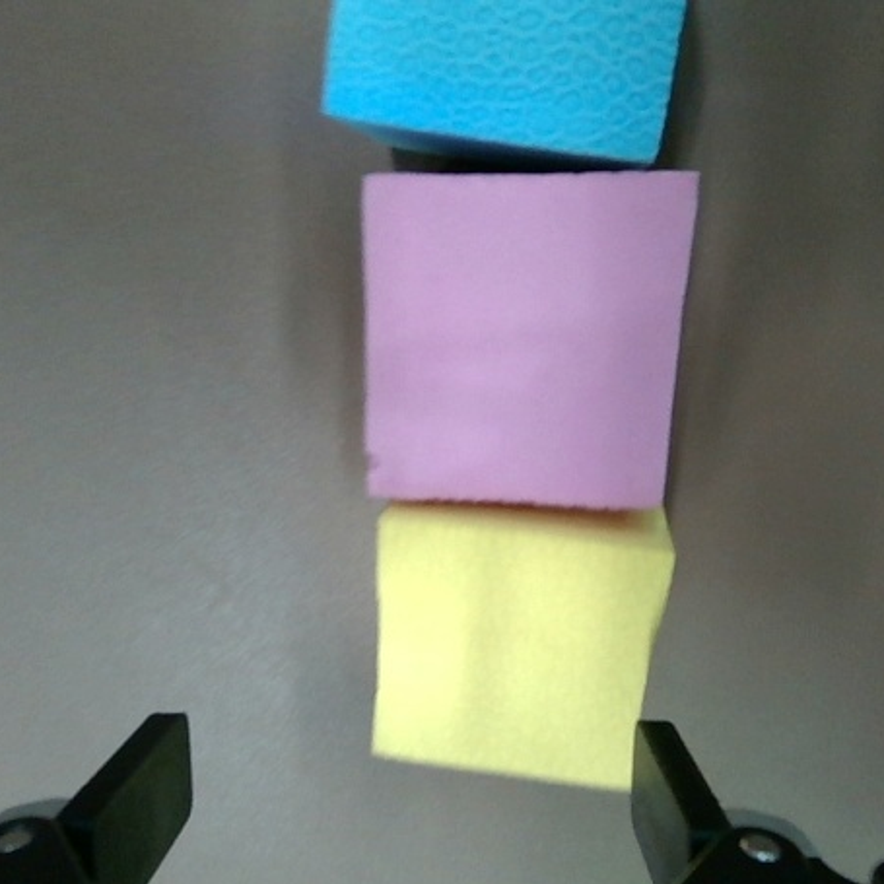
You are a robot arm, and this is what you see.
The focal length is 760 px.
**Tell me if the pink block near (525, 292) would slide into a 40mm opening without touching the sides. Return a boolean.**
false

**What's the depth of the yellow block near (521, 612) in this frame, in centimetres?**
Maybe 16.0cm.

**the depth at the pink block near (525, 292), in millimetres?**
Looks like 138mm.

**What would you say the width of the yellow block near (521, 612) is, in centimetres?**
That'd be about 5.8cm.

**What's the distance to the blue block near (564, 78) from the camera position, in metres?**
Around 0.127m.

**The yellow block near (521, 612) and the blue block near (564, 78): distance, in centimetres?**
About 10.2cm apart.

